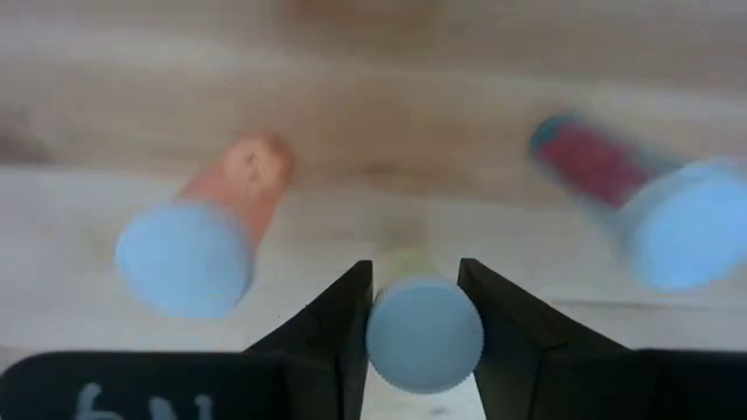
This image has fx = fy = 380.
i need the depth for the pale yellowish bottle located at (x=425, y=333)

The pale yellowish bottle located at (x=425, y=333) is at a depth of 0.079 m.

